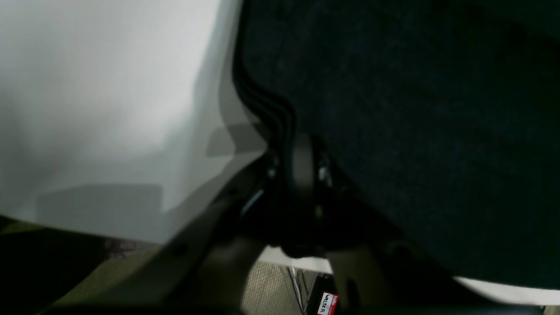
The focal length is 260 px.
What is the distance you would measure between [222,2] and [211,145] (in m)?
0.061

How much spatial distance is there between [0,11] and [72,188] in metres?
0.077

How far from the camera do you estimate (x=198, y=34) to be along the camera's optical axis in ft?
0.364

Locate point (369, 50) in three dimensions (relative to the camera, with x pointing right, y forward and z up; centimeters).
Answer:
(4.3, 12.2, 5.2)

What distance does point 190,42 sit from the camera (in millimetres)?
111

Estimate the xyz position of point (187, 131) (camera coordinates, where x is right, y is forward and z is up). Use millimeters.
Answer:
(-39, 114, 11)

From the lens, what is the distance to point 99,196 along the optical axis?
11.3cm

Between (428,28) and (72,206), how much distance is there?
0.186m

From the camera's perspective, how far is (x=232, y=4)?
11.2 cm

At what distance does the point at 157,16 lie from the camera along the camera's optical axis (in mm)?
109

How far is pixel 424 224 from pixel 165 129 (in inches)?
5.39

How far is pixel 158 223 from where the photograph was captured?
0.115m

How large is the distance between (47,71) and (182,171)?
0.220 ft

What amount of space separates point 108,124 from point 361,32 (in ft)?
0.394

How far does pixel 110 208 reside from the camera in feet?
0.373

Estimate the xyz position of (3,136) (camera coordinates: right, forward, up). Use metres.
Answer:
(-0.113, 0.110, 0.009)

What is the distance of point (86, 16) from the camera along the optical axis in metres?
0.108

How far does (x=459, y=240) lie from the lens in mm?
137
